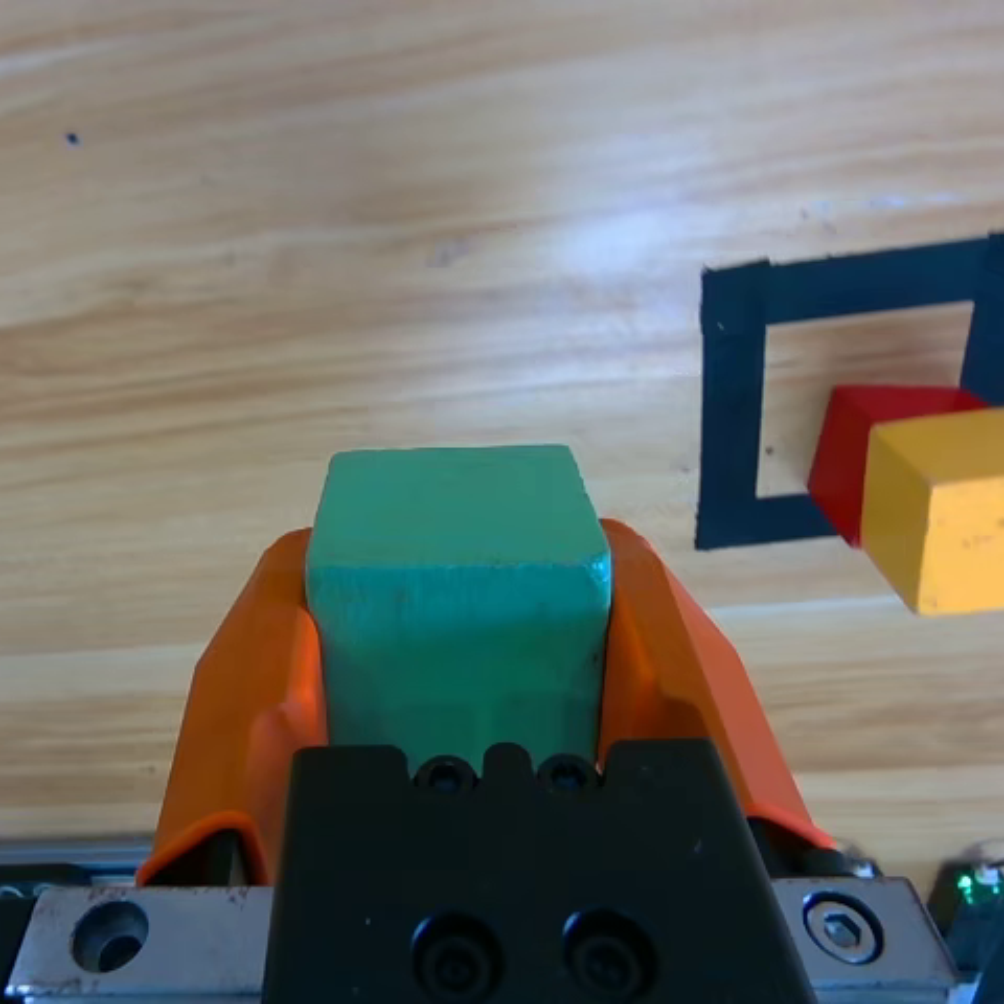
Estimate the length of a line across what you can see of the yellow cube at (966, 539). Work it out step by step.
Actual size ≈ 5.5 cm
Edges: (966, 413), (966, 611)
Size in pixels = 611 - 413 = 198 px
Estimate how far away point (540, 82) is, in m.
0.23
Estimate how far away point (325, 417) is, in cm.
28.8
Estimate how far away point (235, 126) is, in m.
0.24
